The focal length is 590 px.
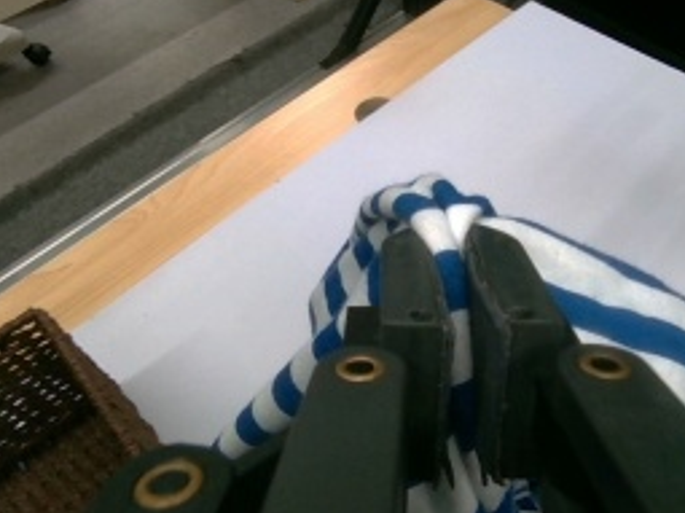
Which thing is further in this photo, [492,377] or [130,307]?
[130,307]

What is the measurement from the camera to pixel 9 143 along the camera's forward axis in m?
1.514

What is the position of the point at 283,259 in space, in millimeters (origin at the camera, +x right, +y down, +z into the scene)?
(-50, 2, 508)

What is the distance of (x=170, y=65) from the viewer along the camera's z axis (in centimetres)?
163.0

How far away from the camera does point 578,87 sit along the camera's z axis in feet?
1.939

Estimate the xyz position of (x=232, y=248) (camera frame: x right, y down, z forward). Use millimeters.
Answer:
(-95, -7, 519)

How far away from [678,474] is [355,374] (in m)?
0.037

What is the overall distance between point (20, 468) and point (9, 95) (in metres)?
1.497

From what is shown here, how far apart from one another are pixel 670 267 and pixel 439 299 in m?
0.459

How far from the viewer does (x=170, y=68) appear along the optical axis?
63.98 inches

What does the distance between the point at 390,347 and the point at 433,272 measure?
1.8cm

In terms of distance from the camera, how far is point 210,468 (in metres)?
0.062

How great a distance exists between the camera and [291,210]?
1.760 ft

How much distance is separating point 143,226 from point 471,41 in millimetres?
422

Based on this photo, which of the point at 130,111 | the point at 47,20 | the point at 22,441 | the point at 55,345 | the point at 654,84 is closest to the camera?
the point at 55,345

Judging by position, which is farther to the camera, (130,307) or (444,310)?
(130,307)

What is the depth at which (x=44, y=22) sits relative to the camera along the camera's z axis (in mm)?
1805

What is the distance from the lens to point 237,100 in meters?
1.530

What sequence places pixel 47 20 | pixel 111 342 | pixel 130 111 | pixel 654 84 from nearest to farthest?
1. pixel 111 342
2. pixel 654 84
3. pixel 130 111
4. pixel 47 20

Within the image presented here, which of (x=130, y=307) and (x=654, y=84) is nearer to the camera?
(x=130, y=307)

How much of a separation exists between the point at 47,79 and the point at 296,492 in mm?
1857

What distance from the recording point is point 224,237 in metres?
0.527

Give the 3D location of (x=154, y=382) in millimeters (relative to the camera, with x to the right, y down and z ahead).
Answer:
(-142, 96, 456)
